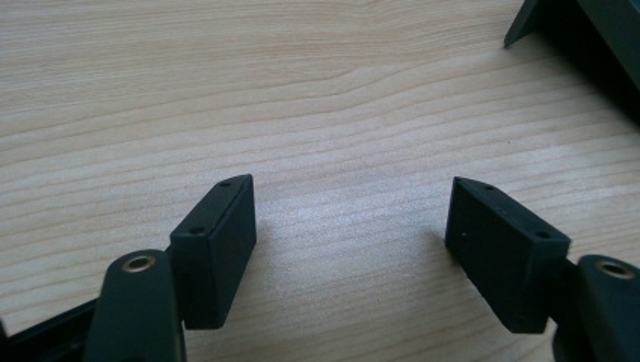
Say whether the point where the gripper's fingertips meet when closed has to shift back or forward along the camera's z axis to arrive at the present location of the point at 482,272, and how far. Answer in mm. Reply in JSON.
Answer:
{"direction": "back", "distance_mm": 36}

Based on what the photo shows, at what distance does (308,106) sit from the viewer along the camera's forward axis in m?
0.14

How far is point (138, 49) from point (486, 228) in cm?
16.5

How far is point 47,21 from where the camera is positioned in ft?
0.54

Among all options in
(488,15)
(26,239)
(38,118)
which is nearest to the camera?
(26,239)

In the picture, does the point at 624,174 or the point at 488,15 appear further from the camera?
the point at 488,15

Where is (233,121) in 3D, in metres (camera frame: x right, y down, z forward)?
(-0.036, -0.025, 0.134)

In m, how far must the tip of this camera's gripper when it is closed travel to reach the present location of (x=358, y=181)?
0.01

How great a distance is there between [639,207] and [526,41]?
0.09m

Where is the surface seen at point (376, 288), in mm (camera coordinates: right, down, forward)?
(18, 34, 104)

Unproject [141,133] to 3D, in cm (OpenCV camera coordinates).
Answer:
(-7.2, -1.9, 13.1)

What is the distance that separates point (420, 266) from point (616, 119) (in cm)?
11.1

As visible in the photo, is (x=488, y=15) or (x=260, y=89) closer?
(x=260, y=89)

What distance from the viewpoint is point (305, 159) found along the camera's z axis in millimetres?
126

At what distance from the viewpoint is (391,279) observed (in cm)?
10.5

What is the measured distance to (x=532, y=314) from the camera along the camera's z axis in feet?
0.21

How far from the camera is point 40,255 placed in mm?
107

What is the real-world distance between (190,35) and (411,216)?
0.440 feet

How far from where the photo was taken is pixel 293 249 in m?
0.11

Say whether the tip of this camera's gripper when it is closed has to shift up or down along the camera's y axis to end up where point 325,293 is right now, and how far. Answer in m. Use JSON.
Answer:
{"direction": "down", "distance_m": 0.028}

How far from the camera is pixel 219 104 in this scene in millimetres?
138

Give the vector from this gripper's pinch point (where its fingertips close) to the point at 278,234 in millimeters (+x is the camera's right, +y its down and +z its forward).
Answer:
(-24, 11, -2)

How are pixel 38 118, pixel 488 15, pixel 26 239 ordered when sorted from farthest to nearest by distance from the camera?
pixel 488 15 > pixel 38 118 > pixel 26 239

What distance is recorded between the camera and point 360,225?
4.47 inches

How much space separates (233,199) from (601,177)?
0.444ft

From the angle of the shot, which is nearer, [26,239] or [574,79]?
[26,239]

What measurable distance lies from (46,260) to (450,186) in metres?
0.14
